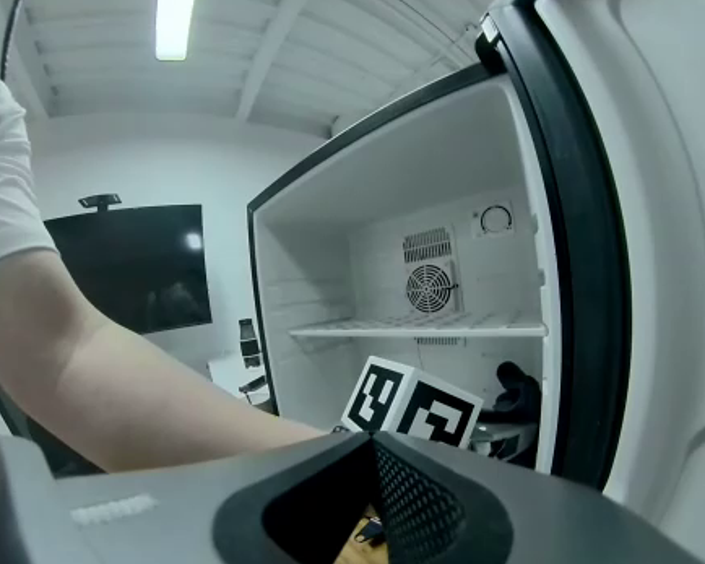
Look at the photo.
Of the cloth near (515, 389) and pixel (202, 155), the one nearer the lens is the cloth near (515, 389).
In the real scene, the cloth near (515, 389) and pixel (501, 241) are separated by 21.2 cm, point to point.
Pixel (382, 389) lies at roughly 17.1 cm from the camera.
